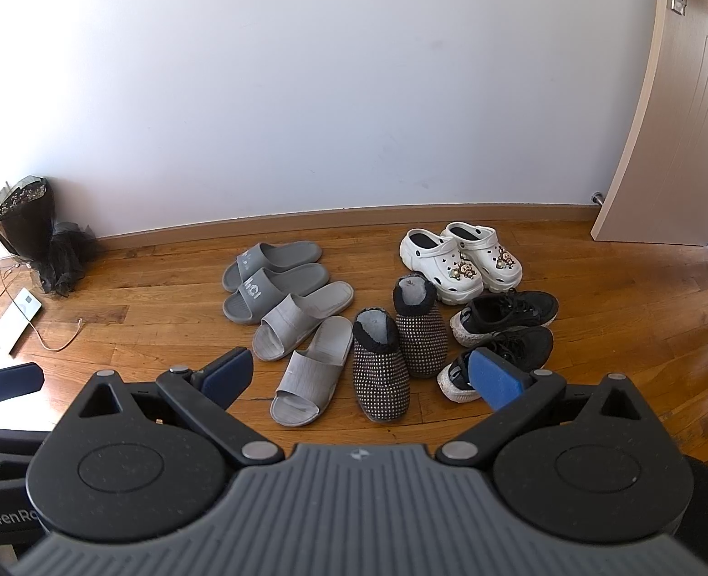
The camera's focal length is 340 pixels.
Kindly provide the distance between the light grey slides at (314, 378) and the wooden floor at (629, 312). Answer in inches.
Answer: ~33.5 in
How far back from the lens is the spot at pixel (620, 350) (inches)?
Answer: Looks like 25.1 in.
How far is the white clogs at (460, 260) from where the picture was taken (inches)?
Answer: Looks like 29.3 in.
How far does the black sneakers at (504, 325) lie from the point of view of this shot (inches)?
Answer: I'd say 25.0 in.
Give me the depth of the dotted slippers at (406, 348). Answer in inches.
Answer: Depth: 25.6 in.
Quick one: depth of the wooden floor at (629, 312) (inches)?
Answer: It's 27.9 in away.
